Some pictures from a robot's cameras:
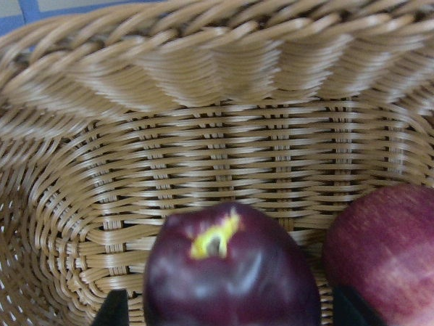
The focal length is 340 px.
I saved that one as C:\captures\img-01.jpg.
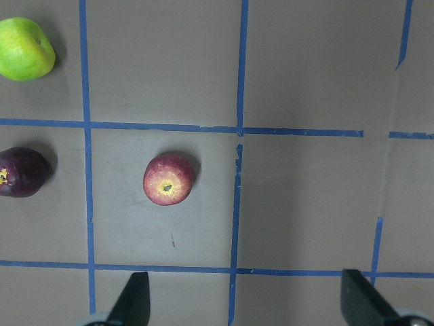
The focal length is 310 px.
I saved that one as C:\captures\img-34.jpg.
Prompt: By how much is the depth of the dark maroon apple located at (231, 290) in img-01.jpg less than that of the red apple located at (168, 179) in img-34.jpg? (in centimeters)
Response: 31.1 cm

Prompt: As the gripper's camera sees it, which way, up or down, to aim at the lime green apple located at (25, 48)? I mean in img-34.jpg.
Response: up

